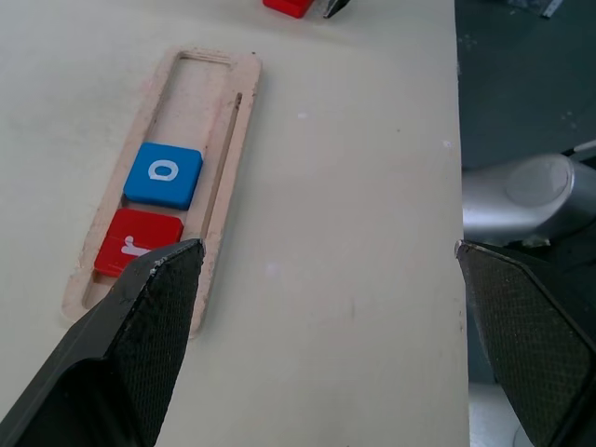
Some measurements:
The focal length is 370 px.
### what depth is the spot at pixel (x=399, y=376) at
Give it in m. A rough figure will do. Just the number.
0.16

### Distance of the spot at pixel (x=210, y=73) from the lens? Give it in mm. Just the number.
218

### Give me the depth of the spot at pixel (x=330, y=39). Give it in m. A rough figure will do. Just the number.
0.24

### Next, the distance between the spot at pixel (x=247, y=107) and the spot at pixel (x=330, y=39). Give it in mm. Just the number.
85

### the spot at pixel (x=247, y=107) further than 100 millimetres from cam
Yep.

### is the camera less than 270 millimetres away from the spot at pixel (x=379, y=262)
Yep.

